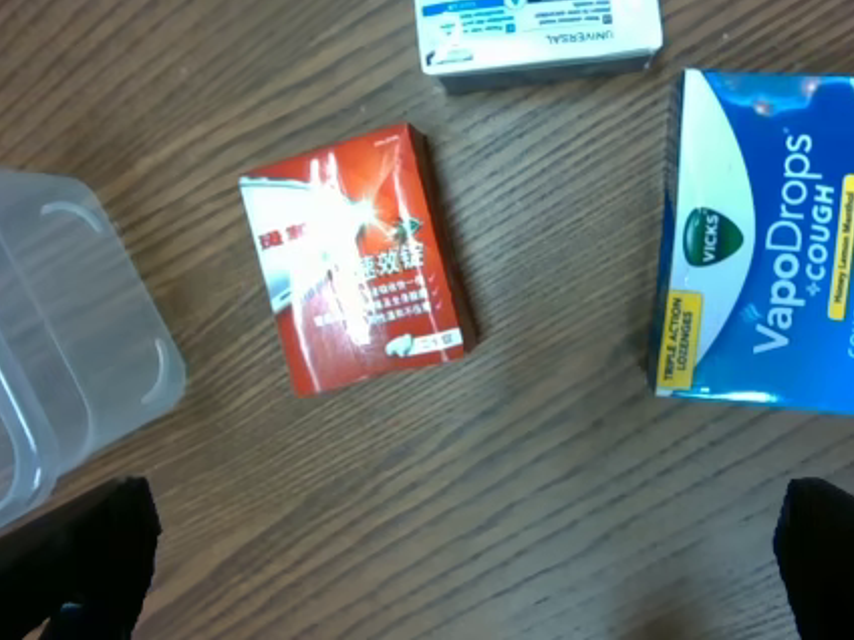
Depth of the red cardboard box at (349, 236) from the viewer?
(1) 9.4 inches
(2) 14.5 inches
1
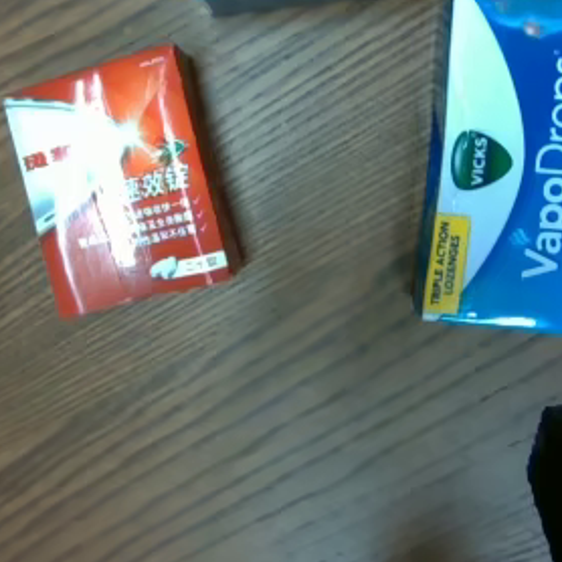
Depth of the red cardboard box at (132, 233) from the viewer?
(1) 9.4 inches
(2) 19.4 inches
1
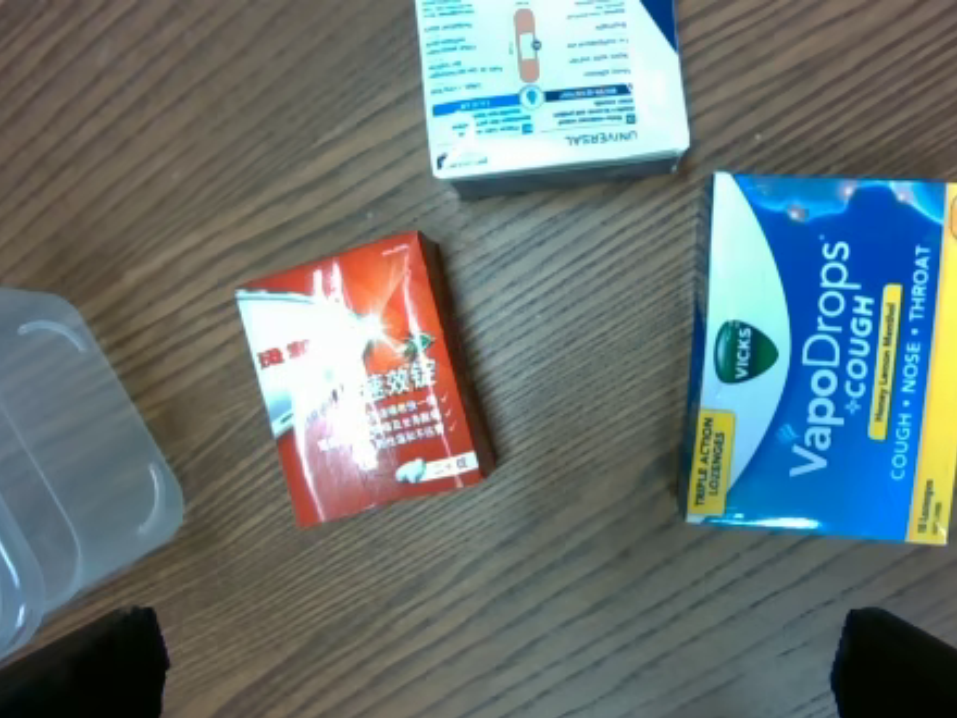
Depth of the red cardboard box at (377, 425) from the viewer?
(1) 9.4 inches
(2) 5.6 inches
1
